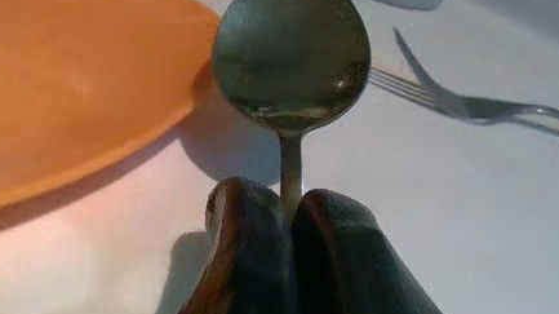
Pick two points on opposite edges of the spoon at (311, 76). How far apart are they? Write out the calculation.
Physical span ≈ 3.8 cm
Opposite edges: (243, 112), (369, 46)
Apparent span = √((369 - 243)² + (112 - 46)²) = 142 px
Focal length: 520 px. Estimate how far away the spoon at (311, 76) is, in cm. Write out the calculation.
Depth = focal length · physical span / apparent span = 520 · 3.8 / 142 = 13.9 cm
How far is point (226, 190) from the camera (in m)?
0.101
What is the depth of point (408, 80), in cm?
25.6
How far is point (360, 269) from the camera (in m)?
0.068
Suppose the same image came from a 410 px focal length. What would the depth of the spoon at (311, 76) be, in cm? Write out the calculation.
Depth = focal length · physical span / apparent span = 410 · 3.8 / 142 = 11.0 cm
